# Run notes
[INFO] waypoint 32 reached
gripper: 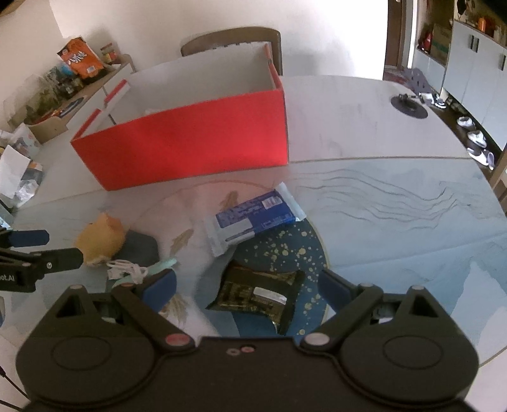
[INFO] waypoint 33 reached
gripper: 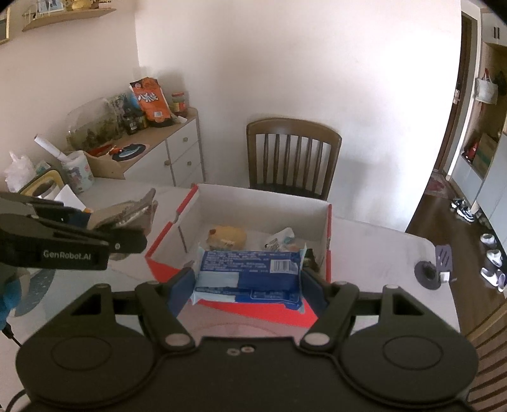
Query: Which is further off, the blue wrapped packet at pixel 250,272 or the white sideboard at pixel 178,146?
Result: white sideboard
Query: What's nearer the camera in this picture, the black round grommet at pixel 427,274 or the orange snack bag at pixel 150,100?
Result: black round grommet
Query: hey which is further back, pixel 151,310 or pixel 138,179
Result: pixel 138,179
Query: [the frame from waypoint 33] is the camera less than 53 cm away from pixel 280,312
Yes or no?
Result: yes
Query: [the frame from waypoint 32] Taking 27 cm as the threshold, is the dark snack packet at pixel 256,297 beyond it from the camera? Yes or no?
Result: no
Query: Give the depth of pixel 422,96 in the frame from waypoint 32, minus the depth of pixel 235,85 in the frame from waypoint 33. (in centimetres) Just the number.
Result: -68.3
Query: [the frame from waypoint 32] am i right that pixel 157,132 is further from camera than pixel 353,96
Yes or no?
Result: no
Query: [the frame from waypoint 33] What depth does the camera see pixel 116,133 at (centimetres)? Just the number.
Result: 89.0
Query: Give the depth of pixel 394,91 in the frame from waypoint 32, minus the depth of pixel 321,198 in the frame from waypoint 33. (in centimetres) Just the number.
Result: -74.2
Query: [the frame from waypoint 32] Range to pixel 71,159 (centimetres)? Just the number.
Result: 40.8
